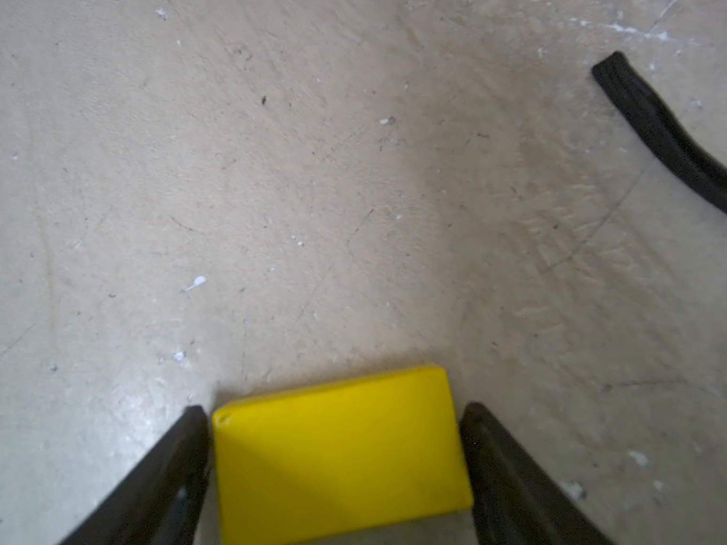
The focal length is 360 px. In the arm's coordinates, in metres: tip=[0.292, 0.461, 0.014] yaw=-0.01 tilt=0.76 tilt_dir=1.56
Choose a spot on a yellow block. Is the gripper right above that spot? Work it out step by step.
Yellow block: at (337, 459)
Spot straight below the gripper: (328, 428)
Error right in the picture ~ 0.002 m
Error up in the picture ~ -0.004 m
Picture right, in the arm's axes = (cos(yaw), sin(yaw)) = (cos(-0.01), sin(-0.01)) = (1.000, -0.010)
Picture up, in the arm's axes = (-sin(yaw), cos(yaw)) = (0.010, 1.000)
Move = error right * picture right + error up * picture up = 0.002 * (1.000, -0.010) + (-0.004) * (0.010, 1.000) = (0.002, -0.004) m
Target = tip + move = (0.292, 0.461) + (0.002, -0.004) = (0.294, 0.457) m
Length of the move = sqrt(0.002**2 + (-0.004)**2) = 0.004 m
Lined up (within 0.02 m)? 0.004 < 0.02, so yes
